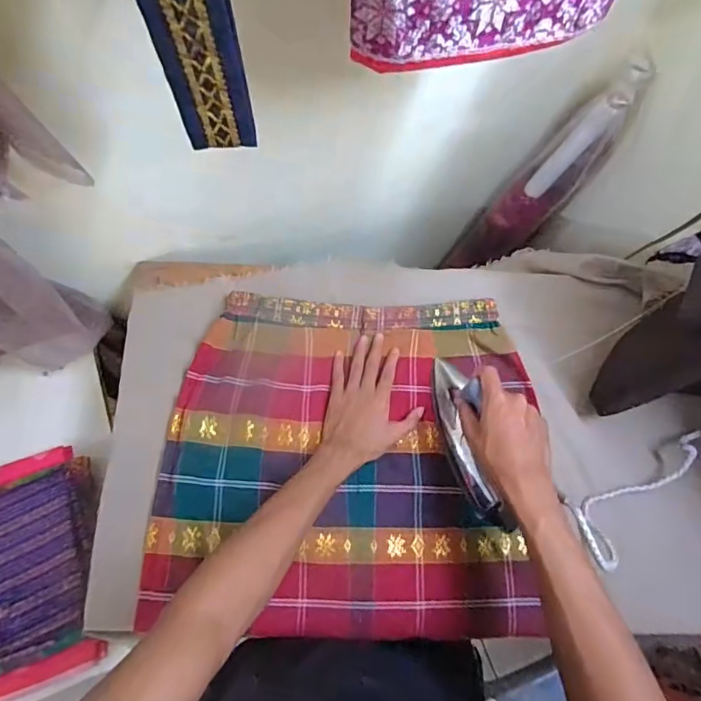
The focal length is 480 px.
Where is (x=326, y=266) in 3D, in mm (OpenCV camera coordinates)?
(-35, -121, 706)

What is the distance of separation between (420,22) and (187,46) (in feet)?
0.543

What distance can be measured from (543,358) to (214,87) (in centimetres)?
53.6

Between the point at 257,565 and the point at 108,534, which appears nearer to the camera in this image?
the point at 257,565

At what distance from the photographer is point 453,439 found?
62.9 cm

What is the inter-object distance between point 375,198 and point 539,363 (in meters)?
0.350

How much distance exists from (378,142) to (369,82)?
0.079 metres

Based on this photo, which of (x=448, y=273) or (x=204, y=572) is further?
(x=448, y=273)

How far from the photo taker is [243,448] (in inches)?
24.14

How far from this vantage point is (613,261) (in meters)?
0.688

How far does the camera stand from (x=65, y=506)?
670 millimetres

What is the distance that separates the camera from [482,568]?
0.569 metres

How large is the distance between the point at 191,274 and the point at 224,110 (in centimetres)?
37.7

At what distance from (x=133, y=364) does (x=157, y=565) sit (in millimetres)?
263

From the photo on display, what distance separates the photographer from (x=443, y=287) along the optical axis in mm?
721

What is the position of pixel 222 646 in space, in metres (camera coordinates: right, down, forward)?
(-0.100, 0.230, 0.373)

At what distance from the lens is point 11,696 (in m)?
0.625

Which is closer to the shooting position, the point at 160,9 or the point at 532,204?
the point at 160,9

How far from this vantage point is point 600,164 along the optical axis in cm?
75.8

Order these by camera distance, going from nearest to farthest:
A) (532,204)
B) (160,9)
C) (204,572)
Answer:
1. (160,9)
2. (204,572)
3. (532,204)

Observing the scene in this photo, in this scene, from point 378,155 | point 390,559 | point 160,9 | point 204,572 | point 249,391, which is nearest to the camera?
point 160,9

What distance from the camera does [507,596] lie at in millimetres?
556

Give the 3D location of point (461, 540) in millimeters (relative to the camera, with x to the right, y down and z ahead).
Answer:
(133, 228, 577)
